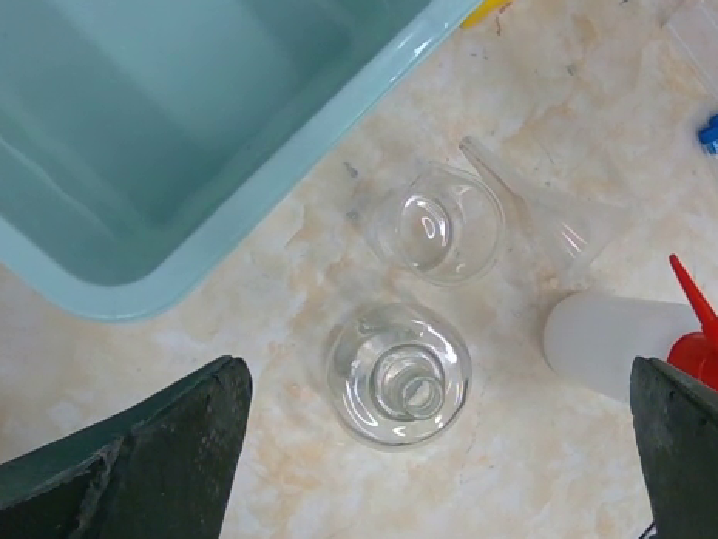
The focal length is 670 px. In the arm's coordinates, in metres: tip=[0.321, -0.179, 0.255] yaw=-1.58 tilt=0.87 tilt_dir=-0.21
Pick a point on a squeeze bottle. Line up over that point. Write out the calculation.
Squeeze bottle: pixel (606, 338)
Going straight down, the gripper lands at: (336, 314)
Gap right in the image ≈ 0.139 m
Gap up in the image ≈ -0.011 m
Image right, in the arm's axes = (cos(yaw), sin(yaw)) = (cos(-1.58), sin(-1.58)) = (-0.009, -1.000)
Image up, in the arm's axes = (-sin(yaw), cos(yaw)) = (1.000, -0.009)
Move = gap right * image right + gap up * image up = 0.139 * (-0.009, -1.000) + (-0.011) * (1.000, -0.009) = (-0.012, -0.139) m
Target = tip + move = (0.321, -0.179) + (-0.012, -0.139) = (0.309, -0.318) m
Distance to move = sqrt((-0.012)^2 + (-0.139)^2) = 0.140 m
Lined up before moving (within 0.02 m)? 0.140 >= 0.02, so no
